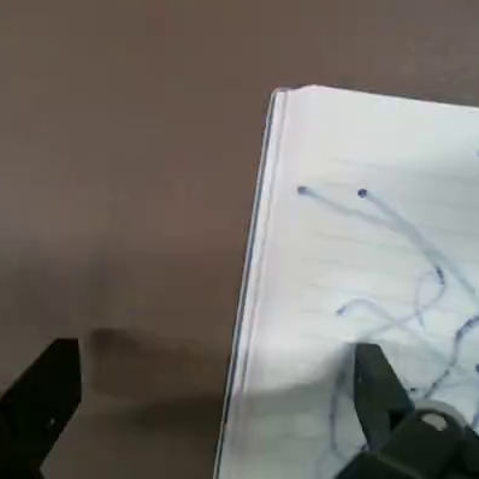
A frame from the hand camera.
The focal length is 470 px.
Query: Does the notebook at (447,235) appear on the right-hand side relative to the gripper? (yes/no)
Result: yes
